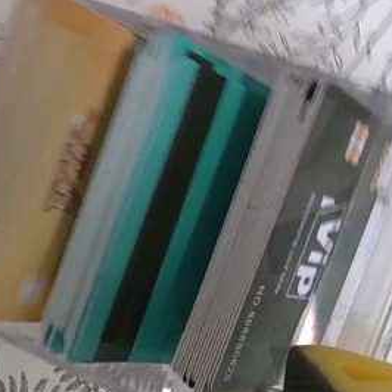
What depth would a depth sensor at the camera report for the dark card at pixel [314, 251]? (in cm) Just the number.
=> 16.6
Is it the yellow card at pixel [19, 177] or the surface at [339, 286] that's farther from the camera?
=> surface at [339, 286]
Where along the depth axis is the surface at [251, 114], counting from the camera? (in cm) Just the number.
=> 16.9
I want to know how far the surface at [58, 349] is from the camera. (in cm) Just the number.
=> 15.3
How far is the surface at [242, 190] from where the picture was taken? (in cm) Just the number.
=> 15.2
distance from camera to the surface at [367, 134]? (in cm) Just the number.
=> 16.8
